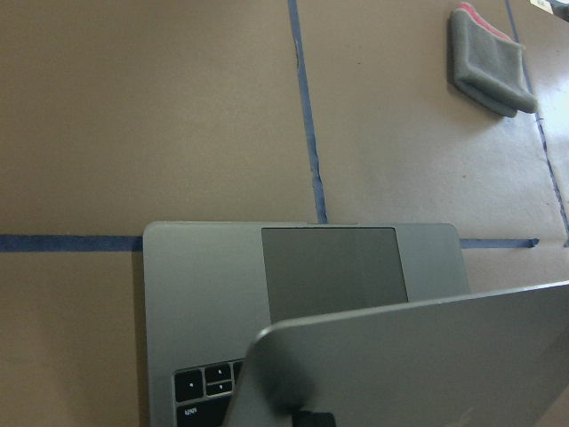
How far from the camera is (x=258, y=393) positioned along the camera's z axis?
14.6 centimetres

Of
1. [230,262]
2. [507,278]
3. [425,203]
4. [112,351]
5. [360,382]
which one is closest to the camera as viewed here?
[360,382]

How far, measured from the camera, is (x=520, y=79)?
1.790 ft

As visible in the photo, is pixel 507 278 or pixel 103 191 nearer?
pixel 103 191

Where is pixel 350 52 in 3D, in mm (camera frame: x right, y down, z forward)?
(67, -167, 422)

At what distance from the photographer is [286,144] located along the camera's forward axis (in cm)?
35.0

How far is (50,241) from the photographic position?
243 millimetres

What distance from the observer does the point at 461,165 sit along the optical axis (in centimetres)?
46.7

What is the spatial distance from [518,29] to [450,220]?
1.315 feet

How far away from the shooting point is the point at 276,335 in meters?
0.134

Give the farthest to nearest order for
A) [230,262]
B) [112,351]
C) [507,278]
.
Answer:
[507,278]
[230,262]
[112,351]

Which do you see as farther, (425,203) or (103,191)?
(425,203)

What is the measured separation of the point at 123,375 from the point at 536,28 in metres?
0.771

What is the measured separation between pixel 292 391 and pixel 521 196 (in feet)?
1.542

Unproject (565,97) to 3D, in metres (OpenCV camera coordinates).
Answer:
(0.447, -0.189, 0.655)

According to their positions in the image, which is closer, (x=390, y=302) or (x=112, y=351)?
(x=112, y=351)

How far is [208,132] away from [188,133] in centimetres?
1.6

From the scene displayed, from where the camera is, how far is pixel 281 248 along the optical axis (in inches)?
12.32

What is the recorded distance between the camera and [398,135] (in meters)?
0.425

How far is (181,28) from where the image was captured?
32.8cm

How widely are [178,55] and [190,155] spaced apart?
0.082 m

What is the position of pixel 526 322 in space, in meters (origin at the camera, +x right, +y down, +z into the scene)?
(0.118, 0.052, 0.202)
